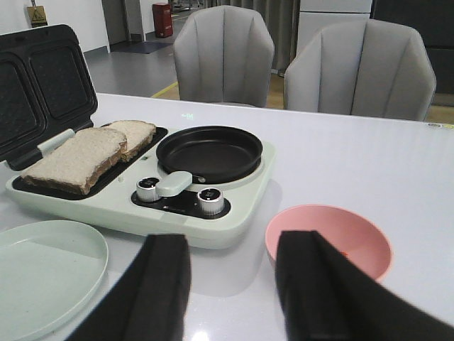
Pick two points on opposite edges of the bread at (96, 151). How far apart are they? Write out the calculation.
Actual size ≈ 13.2 cm
Opposite edges: (49, 187), (123, 133)
Size in pixels = √((123 − 49)² + (187 − 133)²) = 92 px
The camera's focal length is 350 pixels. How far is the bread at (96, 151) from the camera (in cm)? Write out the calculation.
Distance from the camera = focal length × actual size / size in pixels = 350 × 13.2 / 92 = 50.2 cm
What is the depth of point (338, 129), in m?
0.788
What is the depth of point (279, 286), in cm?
10.2
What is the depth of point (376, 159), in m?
0.663
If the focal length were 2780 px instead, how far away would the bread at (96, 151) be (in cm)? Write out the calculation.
Distance from the camera = focal length × actual size / size in pixels = 2780 × 13.2 / 92 = 398.9 cm
